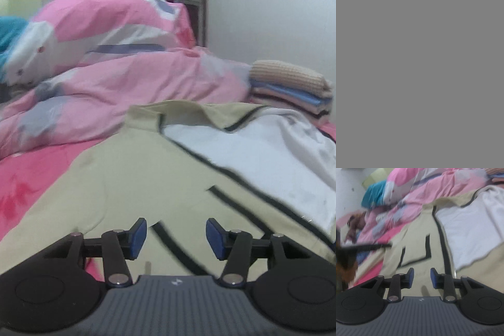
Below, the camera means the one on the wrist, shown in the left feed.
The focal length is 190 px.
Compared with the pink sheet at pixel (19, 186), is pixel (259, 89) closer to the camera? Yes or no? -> No
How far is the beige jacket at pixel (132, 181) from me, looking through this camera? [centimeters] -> 32.1 centimeters
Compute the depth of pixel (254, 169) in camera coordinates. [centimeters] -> 33.6 centimeters
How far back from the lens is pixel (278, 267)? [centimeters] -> 6.0 centimeters
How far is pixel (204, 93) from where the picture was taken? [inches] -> 21.9 inches
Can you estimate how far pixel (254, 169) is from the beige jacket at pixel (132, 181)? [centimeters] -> 22.1 centimeters
